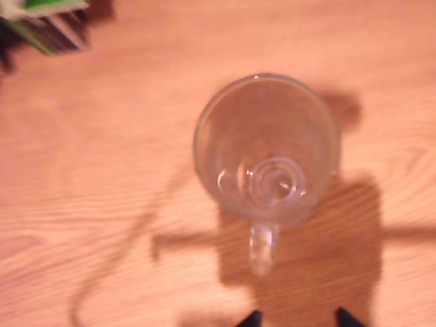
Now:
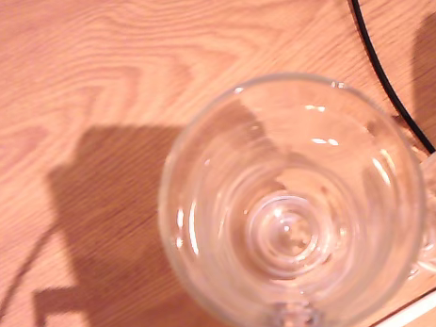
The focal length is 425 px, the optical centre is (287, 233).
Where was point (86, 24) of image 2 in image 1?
[430, 93]
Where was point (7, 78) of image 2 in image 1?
[356, 125]
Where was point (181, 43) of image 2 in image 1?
out of view
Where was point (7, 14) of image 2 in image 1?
[370, 70]
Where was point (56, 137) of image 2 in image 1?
[379, 183]
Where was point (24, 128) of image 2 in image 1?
[358, 169]
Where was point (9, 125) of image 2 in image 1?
[347, 164]
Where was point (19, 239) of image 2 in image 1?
[328, 255]
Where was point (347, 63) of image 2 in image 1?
out of view
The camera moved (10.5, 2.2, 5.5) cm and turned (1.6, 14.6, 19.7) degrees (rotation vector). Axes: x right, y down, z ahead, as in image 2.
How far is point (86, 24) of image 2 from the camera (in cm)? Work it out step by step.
In image 1: (430, 93)
Lens distortion: small
Corrected for the turn = (430, 93) rotated by (-1.6, -14.6, -19.7) degrees = (268, 91)
Parallax in x = 268 − 86 = 182 px
Pixels from centre = 268 − 287 = -19 px
Depth = (focal length × move right − pixels from centre × move ahead) ÷ parallax = (425 × 10.5 − (-19) × 5.5) ÷ 182 = (4462.5 − (-104.5)) ÷ 182 = 4567 ÷ 182 = 25.1 cm
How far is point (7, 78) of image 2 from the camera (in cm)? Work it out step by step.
In image 1: (356, 125)
Lens distortion: small
Corrected for the turn = (356, 125) rotated by (-1.6, -14.6, -19.7) degrees = (211, 139)
Parallax in x = 211 − 7 = 204 px
Pixels from centre = 211 − 287 = -76 px
Depth = (focal length × move right − pixels from centre × move ahead) ÷ parallax = (425 × 10.5 − (-76) × 5.5) ÷ 204 = (4462.5 − (-418)) ÷ 204 = 4880.5 ÷ 204 = 23.9 cm
